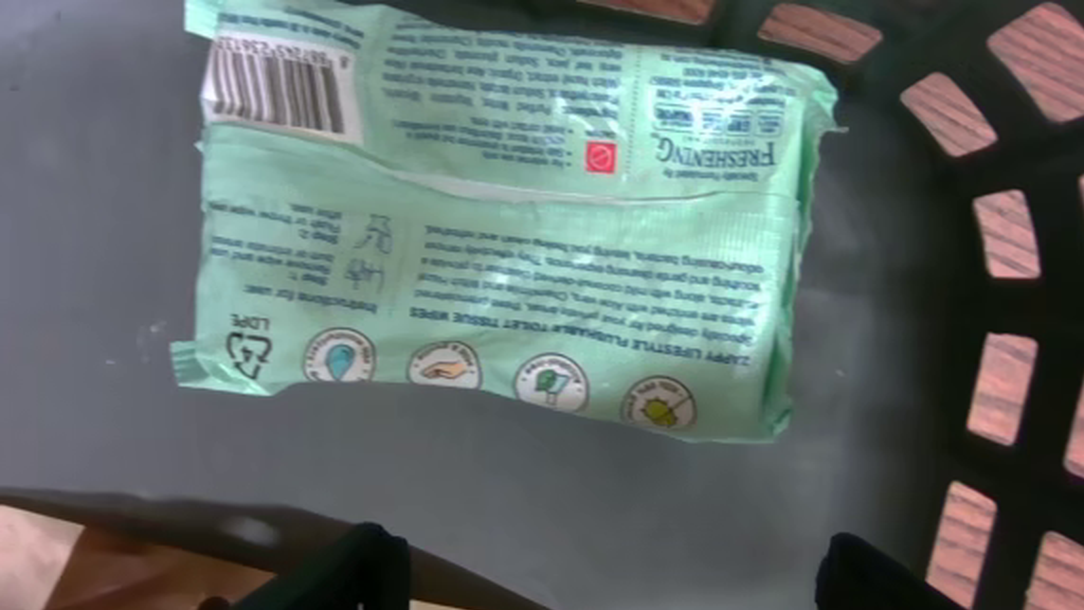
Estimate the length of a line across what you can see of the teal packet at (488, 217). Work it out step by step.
Real size: about 10.6 cm
Endpoints: (204, 188), (801, 250)
Size in the image = sqrt((801 - 204)^2 + (250 - 188)^2) = 600 px
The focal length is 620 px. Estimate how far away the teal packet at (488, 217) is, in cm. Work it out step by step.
Distance from the camera = focal length * real size / size in the image = 620 * 10.6 / 600 = 11.0 cm
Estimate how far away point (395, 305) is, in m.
0.109
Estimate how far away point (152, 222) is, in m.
0.127
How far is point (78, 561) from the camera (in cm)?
12.9
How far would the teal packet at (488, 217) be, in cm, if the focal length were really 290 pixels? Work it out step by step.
Distance from the camera = focal length * real size / size in the image = 290 * 10.6 / 600 = 5.1 cm
